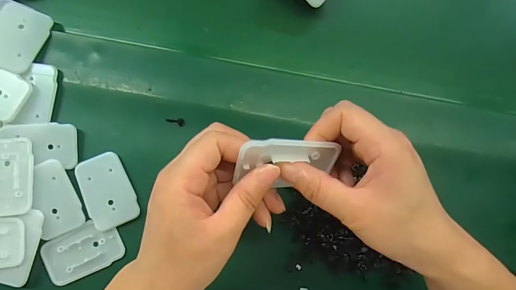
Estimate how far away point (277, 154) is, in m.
0.20
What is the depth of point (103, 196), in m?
0.30
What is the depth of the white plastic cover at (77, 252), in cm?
29.5
